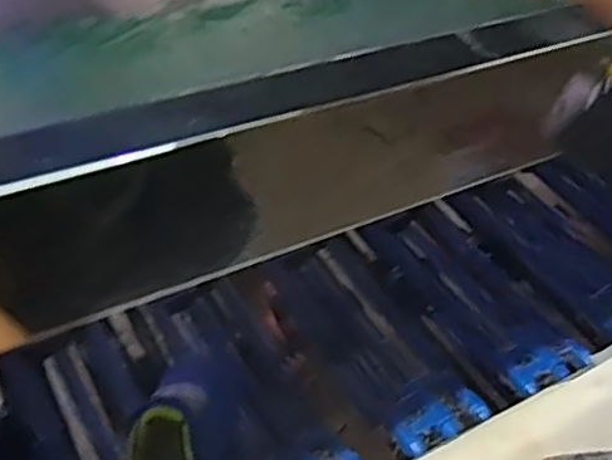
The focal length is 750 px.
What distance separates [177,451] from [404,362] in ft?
0.882

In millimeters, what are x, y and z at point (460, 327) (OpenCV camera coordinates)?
(185, 116, 870)

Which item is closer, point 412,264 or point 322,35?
point 322,35

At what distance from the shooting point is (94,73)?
0.469 m

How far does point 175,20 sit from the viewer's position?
51.1cm

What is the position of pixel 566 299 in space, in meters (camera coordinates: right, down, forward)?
(0.303, 0.080, 0.834)

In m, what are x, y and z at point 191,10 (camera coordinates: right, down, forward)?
(-0.069, -0.138, 0.518)

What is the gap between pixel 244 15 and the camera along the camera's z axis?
511 mm

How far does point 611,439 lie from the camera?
0.579 metres

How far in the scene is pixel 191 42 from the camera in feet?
1.629

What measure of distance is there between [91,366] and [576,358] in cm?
46.9

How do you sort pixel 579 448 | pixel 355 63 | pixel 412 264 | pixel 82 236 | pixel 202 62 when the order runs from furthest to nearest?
pixel 412 264 → pixel 82 236 → pixel 579 448 → pixel 202 62 → pixel 355 63

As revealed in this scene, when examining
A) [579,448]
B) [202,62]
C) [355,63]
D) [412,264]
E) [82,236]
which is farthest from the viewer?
[412,264]

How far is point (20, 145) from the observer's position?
37.3 centimetres

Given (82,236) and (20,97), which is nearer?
(20,97)

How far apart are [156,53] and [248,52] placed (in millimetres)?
54

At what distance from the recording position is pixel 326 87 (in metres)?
0.424

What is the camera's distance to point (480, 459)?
1.882ft

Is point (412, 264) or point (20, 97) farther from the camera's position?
point (412, 264)

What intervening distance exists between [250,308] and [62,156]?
436mm

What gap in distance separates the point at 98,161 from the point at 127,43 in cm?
14.9

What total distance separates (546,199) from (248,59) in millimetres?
469

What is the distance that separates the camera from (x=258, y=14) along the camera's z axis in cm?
51.2
